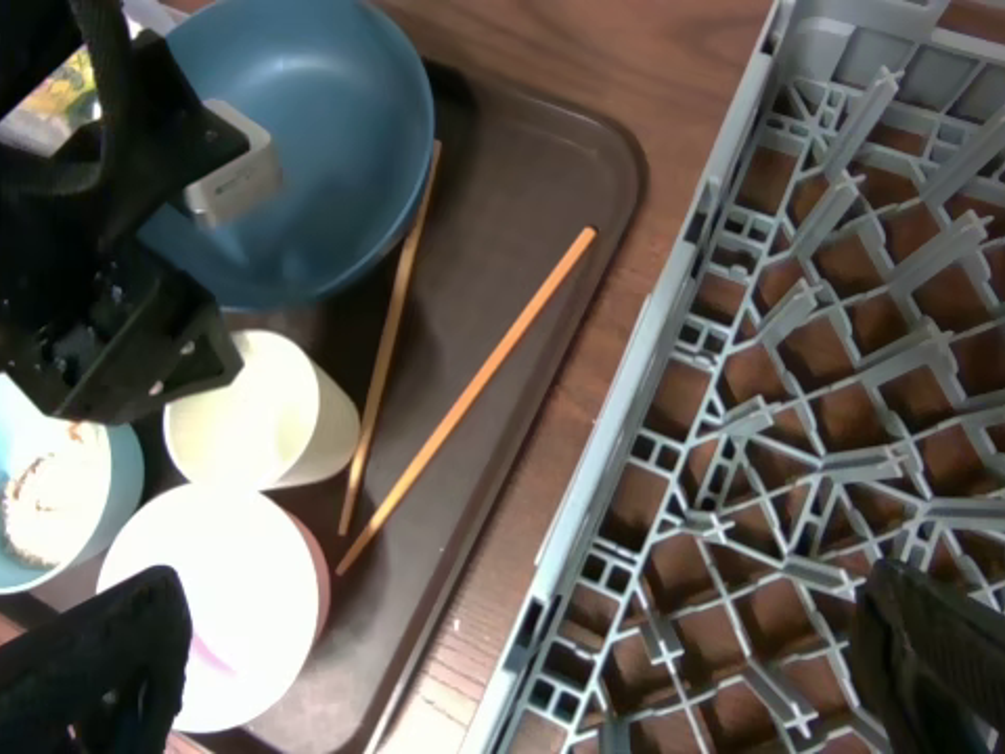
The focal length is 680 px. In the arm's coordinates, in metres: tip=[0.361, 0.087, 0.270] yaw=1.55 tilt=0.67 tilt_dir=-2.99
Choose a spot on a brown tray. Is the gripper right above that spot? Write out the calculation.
Brown tray: at (543, 164)
Where the gripper would land: (576, 561)
Offset right in the image ≈ -0.021 m
Offset up in the image ≈ 0.229 m
Image right, in the arm's axes = (cos(yaw), sin(yaw)) = (cos(1.55), sin(1.55)) = (0.021, 1.000)
Image up, in the arm's axes = (-sin(yaw), cos(yaw)) = (-1.000, 0.021)
Move = offset right × image right + offset up × image up = -0.021 × (0.021, 1.000) + 0.229 × (-1.000, 0.021) = (-0.229, -0.016) m
Target = tip + move = (0.361, 0.087) + (-0.229, -0.016) = (0.132, 0.071) m
Distance to move = √((-0.229)² + (-0.016)²) = 0.230 m
Lined up (within 0.02 m)? 0.230 ≥ 0.02, so no
